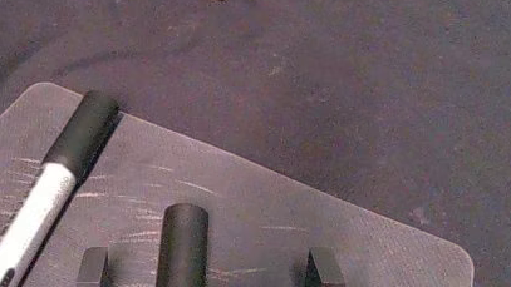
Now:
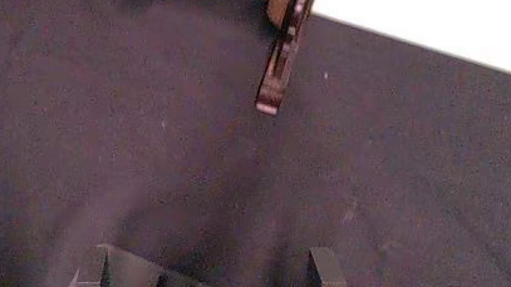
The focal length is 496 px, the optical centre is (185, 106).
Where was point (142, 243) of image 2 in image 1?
[84, 82]
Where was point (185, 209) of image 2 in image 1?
[127, 61]
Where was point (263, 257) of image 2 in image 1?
[193, 98]
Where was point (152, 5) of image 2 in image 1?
out of view
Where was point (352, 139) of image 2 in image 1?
[292, 20]
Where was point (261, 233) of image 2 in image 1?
[195, 81]
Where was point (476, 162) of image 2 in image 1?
[409, 42]
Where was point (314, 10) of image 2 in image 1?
out of view
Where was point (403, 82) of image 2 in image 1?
out of view
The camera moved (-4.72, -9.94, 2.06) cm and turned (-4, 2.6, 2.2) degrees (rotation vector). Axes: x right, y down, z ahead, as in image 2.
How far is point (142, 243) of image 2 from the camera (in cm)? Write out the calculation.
Match in image 1: (84, 82)
Lens distortion: small
Without the rotation = (84, 82) rotated by (4, -2.6, -2.2) degrees = (58, 51)
Disparity in y = 51 - 243 = -192 px
Pixels from centre = 51 - 106 = -55 px
Depth = (focal length * move down - pixels from centre * move ahead) / disparity = (496 * (-9.94) - (-55) * 2.06) / (-192) = (-4930.24 - (-113.3)) / (-192) = -4816.94 / (-192) = 25.1 cm
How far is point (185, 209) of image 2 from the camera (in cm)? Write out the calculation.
Match in image 1: (127, 61)
Lens distortion: small
Without the rotation = (127, 61) rotated by (4, -2.6, -2.2) degrees = (101, 28)
Disparity in y = 28 - 209 = -181 px
Pixels from centre = 28 - 106 = -78 px
Depth = (focal length * move down - pixels from centre * move ahead) / disparity = (496 * (-9.94) - (-78) * 2.06) / (-181) = (-4930.24 - (-160.68)) / (-181) = -4769.56 / (-181) = 26.4 cm
